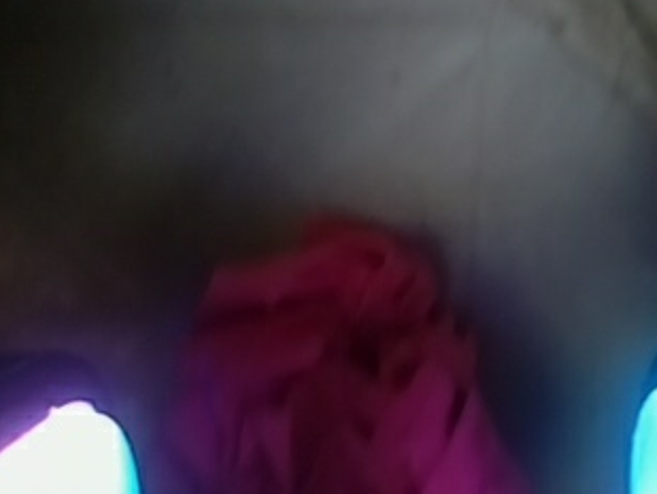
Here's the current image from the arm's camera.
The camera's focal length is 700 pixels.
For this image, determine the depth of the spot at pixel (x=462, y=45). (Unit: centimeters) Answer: 10.3
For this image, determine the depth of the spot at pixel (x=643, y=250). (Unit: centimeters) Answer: 10.9
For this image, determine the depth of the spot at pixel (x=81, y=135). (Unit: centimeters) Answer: 11.8
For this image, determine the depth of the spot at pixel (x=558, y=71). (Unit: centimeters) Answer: 10.2
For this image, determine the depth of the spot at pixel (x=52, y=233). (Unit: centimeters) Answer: 12.4
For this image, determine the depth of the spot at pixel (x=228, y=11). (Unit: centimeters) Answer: 10.6
